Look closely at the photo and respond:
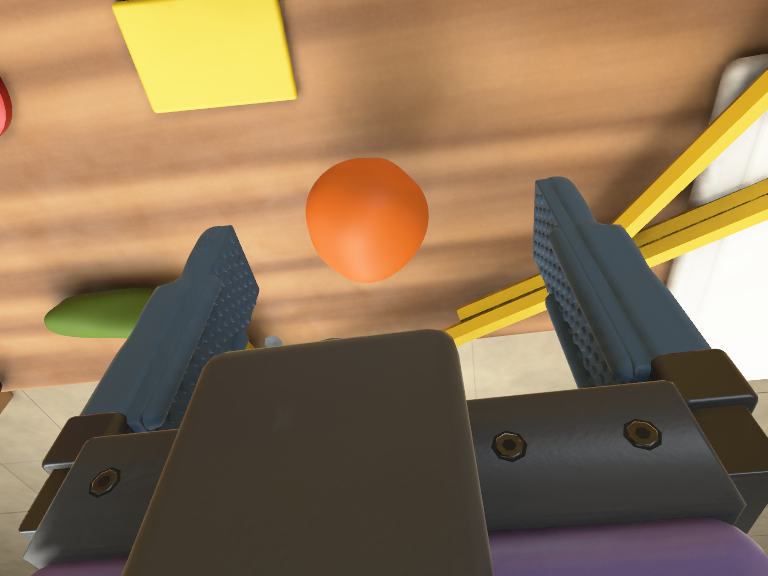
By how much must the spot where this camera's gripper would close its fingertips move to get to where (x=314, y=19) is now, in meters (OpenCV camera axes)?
(-0.041, -0.138, 0.118)

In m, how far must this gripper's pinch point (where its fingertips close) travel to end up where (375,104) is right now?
0.179

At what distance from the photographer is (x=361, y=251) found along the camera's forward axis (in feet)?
0.843

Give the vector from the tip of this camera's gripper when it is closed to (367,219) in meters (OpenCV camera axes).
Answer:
(-0.009, -0.019, 0.089)

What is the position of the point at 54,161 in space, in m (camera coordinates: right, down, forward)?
(-0.228, -0.088, 0.331)

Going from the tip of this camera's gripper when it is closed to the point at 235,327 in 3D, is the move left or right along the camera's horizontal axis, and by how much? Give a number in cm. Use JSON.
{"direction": "left", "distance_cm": 4.6}

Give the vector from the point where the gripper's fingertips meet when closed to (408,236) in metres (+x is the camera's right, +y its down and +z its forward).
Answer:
(0.013, -0.012, 0.106)

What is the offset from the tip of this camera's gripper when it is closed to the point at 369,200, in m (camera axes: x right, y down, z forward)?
(-0.008, -0.029, 0.088)

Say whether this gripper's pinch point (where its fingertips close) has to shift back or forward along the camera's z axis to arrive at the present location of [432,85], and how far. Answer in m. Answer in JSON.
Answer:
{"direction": "forward", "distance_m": 0.140}

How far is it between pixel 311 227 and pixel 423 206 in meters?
0.064

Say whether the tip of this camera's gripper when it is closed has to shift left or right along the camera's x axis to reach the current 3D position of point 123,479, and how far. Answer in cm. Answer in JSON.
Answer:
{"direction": "left", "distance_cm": 4.0}

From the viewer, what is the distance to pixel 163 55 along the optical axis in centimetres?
28.2

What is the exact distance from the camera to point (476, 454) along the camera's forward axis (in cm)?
6.7

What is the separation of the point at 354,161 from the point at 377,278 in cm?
6.6

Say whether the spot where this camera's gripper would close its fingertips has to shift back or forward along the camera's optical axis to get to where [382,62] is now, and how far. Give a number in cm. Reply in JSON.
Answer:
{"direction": "forward", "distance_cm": 13.2}

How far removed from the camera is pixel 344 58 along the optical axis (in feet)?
0.946

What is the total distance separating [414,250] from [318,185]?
6.4 cm

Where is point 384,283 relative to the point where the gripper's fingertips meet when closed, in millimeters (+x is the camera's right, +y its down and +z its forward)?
(0, 12, 241)

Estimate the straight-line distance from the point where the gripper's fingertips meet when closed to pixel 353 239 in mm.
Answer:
96

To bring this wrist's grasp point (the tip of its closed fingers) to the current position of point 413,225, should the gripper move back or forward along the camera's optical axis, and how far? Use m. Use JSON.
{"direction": "forward", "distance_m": 0.105}
